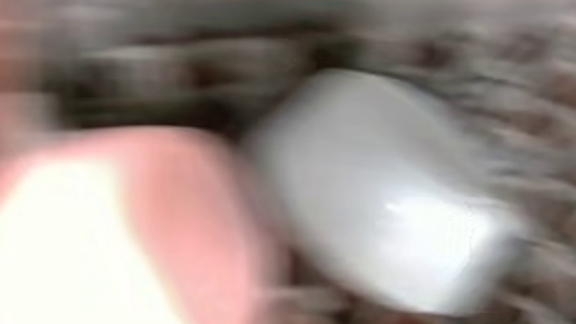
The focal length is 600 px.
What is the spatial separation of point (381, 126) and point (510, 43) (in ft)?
0.51

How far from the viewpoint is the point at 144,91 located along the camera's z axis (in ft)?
1.08

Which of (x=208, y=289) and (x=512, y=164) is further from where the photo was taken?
(x=512, y=164)

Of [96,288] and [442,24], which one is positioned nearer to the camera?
[96,288]

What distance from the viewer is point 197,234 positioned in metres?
0.22

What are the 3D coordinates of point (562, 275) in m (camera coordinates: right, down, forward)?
(0.153, 0.063, 0.325)

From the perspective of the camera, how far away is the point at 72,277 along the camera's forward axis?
0.715 feet

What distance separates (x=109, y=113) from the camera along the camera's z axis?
12.87 inches

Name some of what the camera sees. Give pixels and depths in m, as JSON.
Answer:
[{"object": "light blue bowl", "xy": [383, 212], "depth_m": 0.230}]

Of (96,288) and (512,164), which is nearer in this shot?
(96,288)

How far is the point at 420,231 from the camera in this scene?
22.7 centimetres

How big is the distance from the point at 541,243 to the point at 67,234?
0.816 ft

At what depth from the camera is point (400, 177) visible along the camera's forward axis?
0.752 feet

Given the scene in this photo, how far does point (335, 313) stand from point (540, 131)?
0.16 metres

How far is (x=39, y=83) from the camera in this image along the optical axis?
33.9cm

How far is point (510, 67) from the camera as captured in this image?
1.153ft

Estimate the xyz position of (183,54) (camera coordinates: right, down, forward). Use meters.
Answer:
(-0.057, -0.059, 0.334)

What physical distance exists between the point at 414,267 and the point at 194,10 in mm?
183
